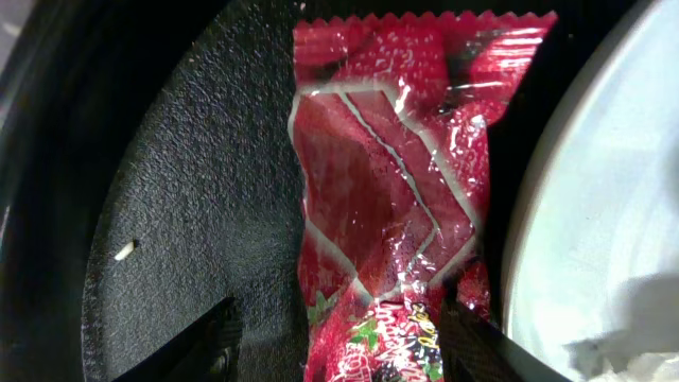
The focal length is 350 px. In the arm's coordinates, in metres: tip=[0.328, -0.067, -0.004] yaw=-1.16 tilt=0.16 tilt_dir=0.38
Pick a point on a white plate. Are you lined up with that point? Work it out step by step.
White plate: at (606, 202)
Spot straight below the gripper: (336, 313)
Error right in the picture ≈ 0.068 m
Error up in the picture ≈ 0.034 m
Picture right, in the arm's axes = (cos(yaw), sin(yaw)) = (cos(-1.16), sin(-1.16)) = (0.399, -0.917)
Picture up, in the arm's axes = (-sin(yaw), cos(yaw)) = (0.917, 0.399)
Move = error right · picture right + error up · picture up = 0.068 · (0.399, -0.917) + 0.034 · (0.917, 0.399) = (0.058, -0.049) m
New position = tip + move = (0.328, -0.067) + (0.058, -0.049) = (0.386, -0.116) m
Distance to move = √(0.058² + (-0.049)²) = 0.076 m
Lined up (within 0.02 m)? 0.076 ≥ 0.02, so no
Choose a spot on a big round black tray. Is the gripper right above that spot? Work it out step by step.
Big round black tray: at (179, 202)
Spot straight below the gripper: (336, 313)
Error right in the picture ≈ -0.041 m
Error up in the picture ≈ 0.031 m
Picture right, in the arm's axes = (cos(yaw), sin(yaw)) = (cos(-1.16), sin(-1.16)) = (0.399, -0.917)
Picture up, in the arm's axes = (-sin(yaw), cos(yaw)) = (0.917, 0.399)
Move = error right · picture right + error up · picture up = -0.041 · (0.399, -0.917) + 0.031 · (0.917, 0.399) = (0.012, 0.050) m
New position = tip + move = (0.328, -0.067) + (0.012, 0.050) = (0.340, -0.017) m
Distance to move = √(0.012² + 0.050²) = 0.051 m
Lined up (within 0.02 m)? 0.051 ≥ 0.02, so no
